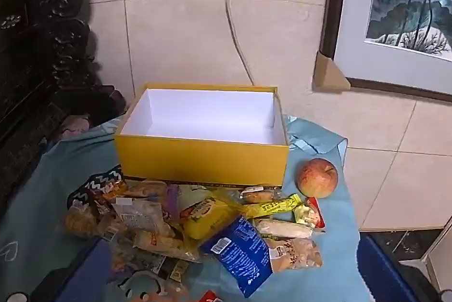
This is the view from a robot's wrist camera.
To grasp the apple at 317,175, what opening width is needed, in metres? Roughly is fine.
My estimate is 0.08 m.
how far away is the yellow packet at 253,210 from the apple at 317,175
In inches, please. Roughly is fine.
Roughly 6 in in a straight line.
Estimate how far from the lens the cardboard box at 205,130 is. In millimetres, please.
739 mm from the camera.
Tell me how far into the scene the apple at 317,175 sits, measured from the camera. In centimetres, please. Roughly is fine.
About 54 cm from the camera.
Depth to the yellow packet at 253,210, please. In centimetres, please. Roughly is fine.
Roughly 50 cm from the viewpoint.
